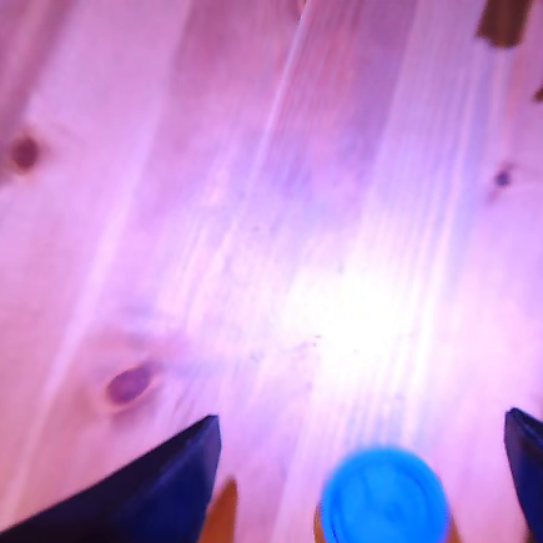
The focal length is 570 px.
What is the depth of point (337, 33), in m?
0.24
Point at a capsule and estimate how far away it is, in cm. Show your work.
Location: (383, 512)
Opposite edges: (323, 530), (445, 493)
Span in the image = sqrt((445 - 323)**2 + (530 - 493)**2) = 127 px
Real span ~ 3.6 cm
Distance = focal length * real span / span in the image = 570 * 3.6 / 127 = 16.2 cm
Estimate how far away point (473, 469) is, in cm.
20.3
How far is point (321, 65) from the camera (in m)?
0.24
